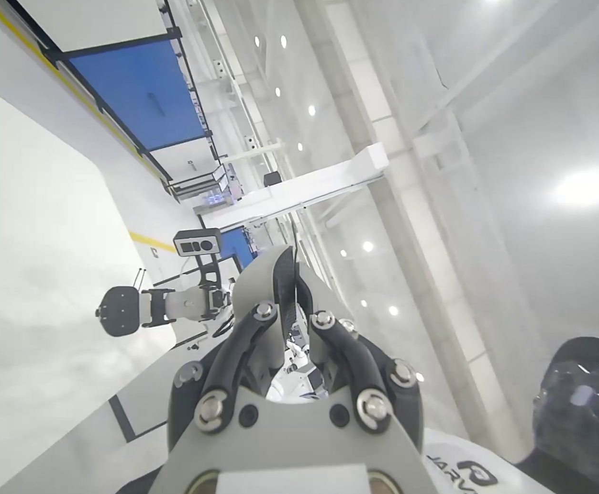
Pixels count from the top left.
Operator: Give me the direct distance from the spot at pixel column 239, row 49 to the spot at pixel column 147, row 132. (in m) Roughly is fine.
Robot: 3.6 m.
Operator: what depth is the spot at pixel column 117, row 70 at
(in m) Roughly is fine.
Robot: 1.8 m.
Operator: Work out how far the spot at pixel column 416, row 59 is from the camera's viewpoint. (in m) Roughly is fine.
Robot: 2.2 m.
Operator: Say which is nearer to the lens: the spot at pixel column 456, row 257 or the spot at pixel column 239, row 49.
Robot: The spot at pixel column 456, row 257.
Operator: What's the camera depth reading for the spot at pixel column 147, row 132 (m)? Roughly is fine.
Robot: 2.6 m.
